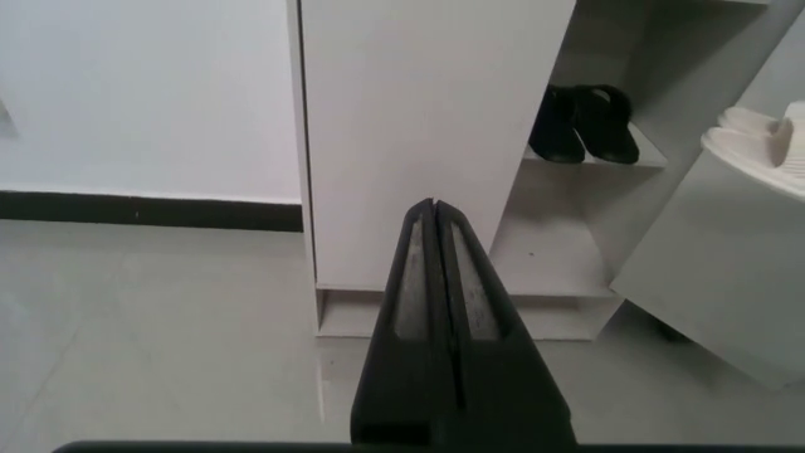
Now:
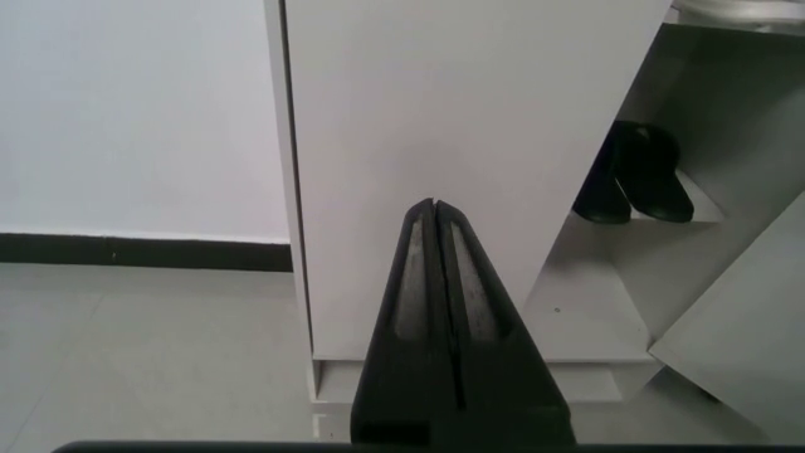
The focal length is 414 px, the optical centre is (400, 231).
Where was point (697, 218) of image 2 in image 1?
[644, 162]
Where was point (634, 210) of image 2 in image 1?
[588, 154]
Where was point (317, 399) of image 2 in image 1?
[320, 332]
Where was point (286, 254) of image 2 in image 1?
[296, 215]
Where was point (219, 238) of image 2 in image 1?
[231, 198]
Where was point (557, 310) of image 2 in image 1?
[531, 253]
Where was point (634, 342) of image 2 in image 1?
[596, 280]
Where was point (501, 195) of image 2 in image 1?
[469, 125]
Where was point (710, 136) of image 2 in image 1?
[656, 95]
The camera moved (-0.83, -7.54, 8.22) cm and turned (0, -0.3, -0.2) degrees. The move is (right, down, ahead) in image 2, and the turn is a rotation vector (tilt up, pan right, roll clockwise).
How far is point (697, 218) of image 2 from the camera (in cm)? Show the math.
Same point in image 1: (644, 162)
Lens distortion: small
Without the rotation = (644, 162) rotated by (0, 0.3, 0.2) degrees = (647, 163)
Parallax in y = 163 - 218 = -55 px
Pixels from centre = 163 - 231 = -68 px
Depth = (focal length * move down - pixels from centre * move ahead) / parallax = (414 * (-7.54) - (-68) * 8.22) / (-55) = (-3121.56 - (-558.96)) / (-55) = -2562.6 / (-55) = 46.6 cm
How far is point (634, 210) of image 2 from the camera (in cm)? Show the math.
Same point in image 1: (588, 154)
Lens distortion: small
Without the rotation = (588, 154) rotated by (0, 0.3, 0.2) degrees = (591, 154)
Parallax in y = 154 - 210 = -56 px
Pixels from centre = 154 - 231 = -77 px
Depth = (focal length * move down - pixels from centre * move ahead) / parallax = (414 * (-7.54) - (-77) * 8.22) / (-56) = (-3121.56 - (-632.94)) / (-56) = -2488.62 / (-56) = 44.4 cm
